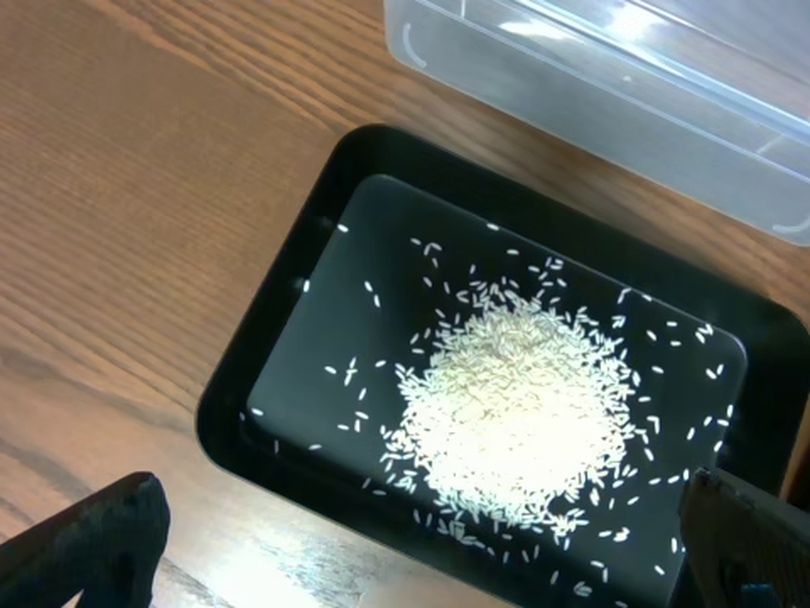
The black rectangular tray located at 397,188 is located 9.6 inches from the end effector's fingertips.
